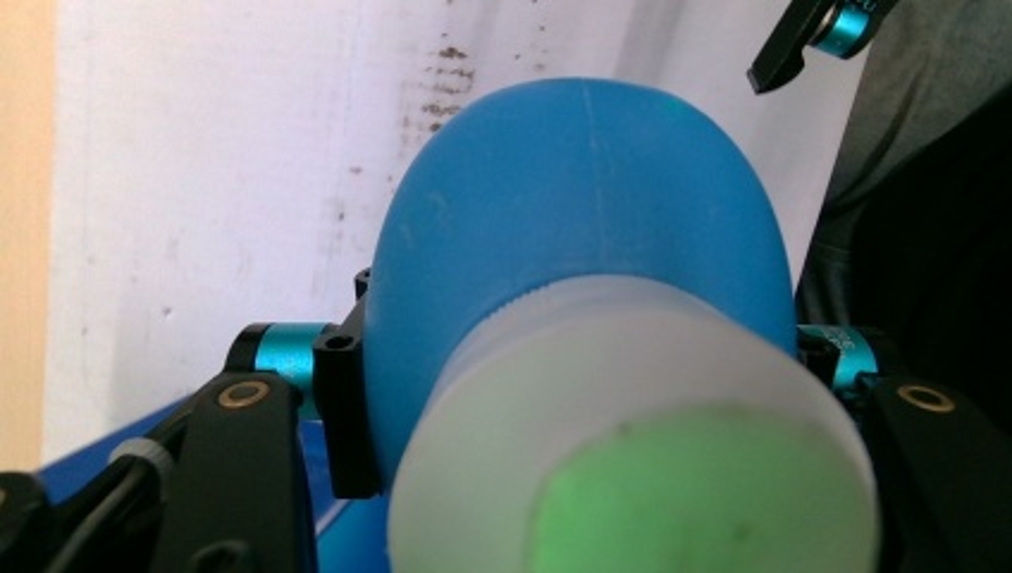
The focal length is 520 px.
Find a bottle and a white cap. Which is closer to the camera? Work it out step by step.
Bottle: pixel (574, 204), depth ≈ 8.9 cm
White cap: pixel (633, 440), depth ≈ 5.6 cm
Compare the depths: 5.6 < 8.9
Closer: white cap
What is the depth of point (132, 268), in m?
0.36
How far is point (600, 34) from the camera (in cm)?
30.9
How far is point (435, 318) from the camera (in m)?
0.09
